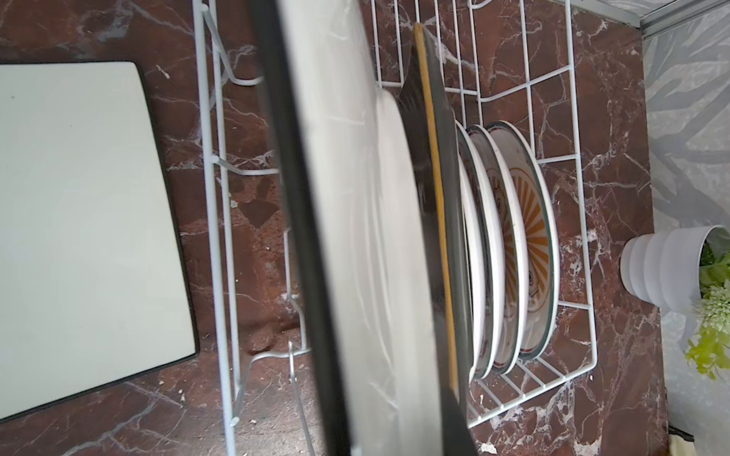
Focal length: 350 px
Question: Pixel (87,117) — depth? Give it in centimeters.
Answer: Approximately 27.9 cm.

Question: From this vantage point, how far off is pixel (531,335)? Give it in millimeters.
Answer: Its depth is about 242 mm.

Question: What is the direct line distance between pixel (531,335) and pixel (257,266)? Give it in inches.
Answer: They're about 9.3 in apart.

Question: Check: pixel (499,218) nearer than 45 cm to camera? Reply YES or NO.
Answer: YES.

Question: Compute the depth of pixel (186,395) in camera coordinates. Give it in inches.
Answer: It's about 12.5 in away.

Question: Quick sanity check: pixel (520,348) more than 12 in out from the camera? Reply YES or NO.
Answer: NO.

